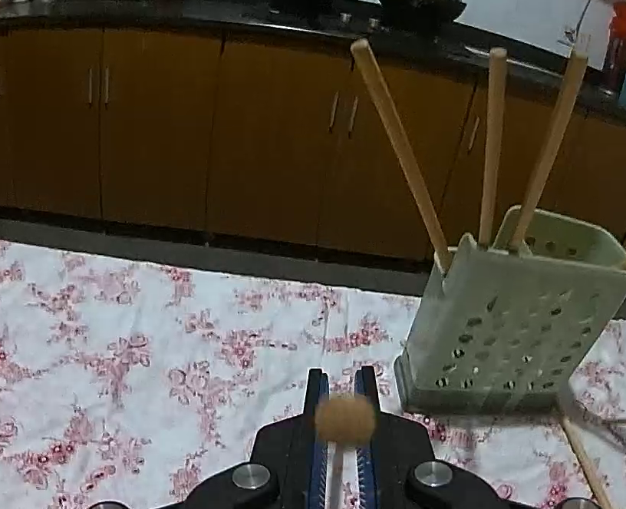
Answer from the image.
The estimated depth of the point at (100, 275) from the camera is 39.5 centimetres.
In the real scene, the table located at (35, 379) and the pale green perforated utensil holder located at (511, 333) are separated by 32.6 centimetres, point to point.
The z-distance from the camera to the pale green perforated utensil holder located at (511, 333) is 28.4 centimetres.
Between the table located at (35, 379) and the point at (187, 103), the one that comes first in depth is the table located at (35, 379).
